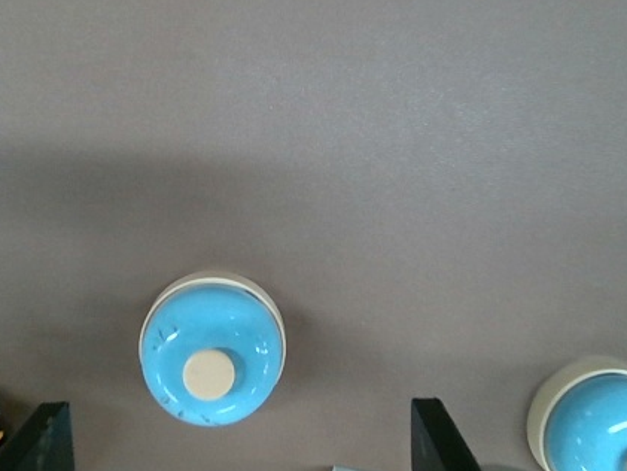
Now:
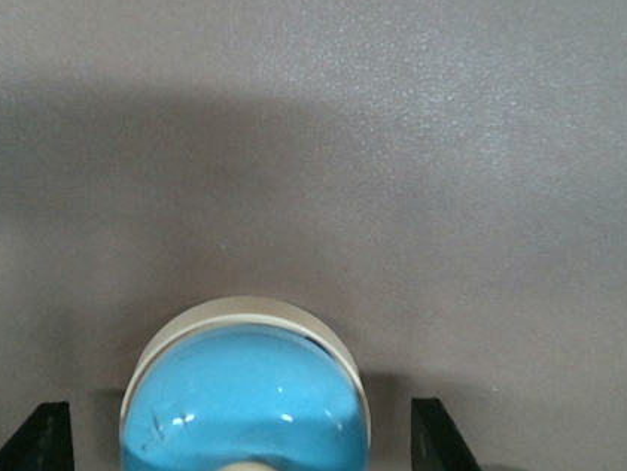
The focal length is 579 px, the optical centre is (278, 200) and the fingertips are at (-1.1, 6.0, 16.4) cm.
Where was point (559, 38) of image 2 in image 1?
[384, 115]
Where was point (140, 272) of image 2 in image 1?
[149, 257]
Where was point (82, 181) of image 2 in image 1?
[114, 205]
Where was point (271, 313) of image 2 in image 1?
[225, 278]
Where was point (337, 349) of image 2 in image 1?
[263, 297]
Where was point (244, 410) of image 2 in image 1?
[207, 325]
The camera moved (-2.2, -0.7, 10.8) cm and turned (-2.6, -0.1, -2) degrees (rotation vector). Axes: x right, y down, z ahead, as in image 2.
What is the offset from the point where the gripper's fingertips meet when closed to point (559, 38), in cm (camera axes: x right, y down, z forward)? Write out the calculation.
Match in image 1: (384, 115)
Lens distortion: small
Without the rotation = (384, 115) rotated by (2.6, 0.1, 2) degrees = (389, 92)
Parallax in x = 389 − 559 = -170 px
Pixels from centre = 389 − 278 = 111 px
Depth = (focal length × move right − pixels from centre × move ahead) / parallax = (579 × (-2.2) − 111 × 10.8) / (-170) = (-1273.8 − 1198.8) / (-170) = -2472.6 / (-170) = 14.5 cm
Right of the camera = (x − centre x) × depth / focal length = (559 − 278) × 14.5 / 579 = 7.0 cm
Down from the camera = (y − centre y) × depth / focal length = (38 − 200) × 14.5 / 579 = -4.1 cm
Offset = (right, down, depth) − fingertips = (7.0, -4.1, 14.5) − (-1.1, 6.0, 16.4) = (8.1, -10.1, -1.9) cm
Is that point where the fingertips would close? no
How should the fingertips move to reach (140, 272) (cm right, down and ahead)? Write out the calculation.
Match in image 1: (149, 257)
Lens distortion: small
Without the rotation = (149, 257) rotated by (2.6, 0.1, 2) degrees = (149, 226)
Parallax in y = 226 − 272 = -46 px
Pixels from centre = 226 − 200 = 26 px
Depth = (focal length × move down − pixels from centre × move ahead) / parallax = (579 × (-0.7) − 26 × 10.8) / (-46) = (-405.3 − 280.8) / (-46) = -686.1 / (-46) = 14.9 cm
Right of the camera = (x − centre x) × depth / focal length = (140 − 278) × 14.9 / 579 = -3.6 cm
Down from the camera = (y − centre y) × depth / focal length = (272 − 200) × 14.9 / 579 = 1.9 cm
Offset = (right, down, depth) − fingertips = (-3.6, 1.9, 14.9) − (-1.1, 6.0, 16.4) = (-2.5, -4.1, -1.5) cm
Is that point where the fingertips would close? no
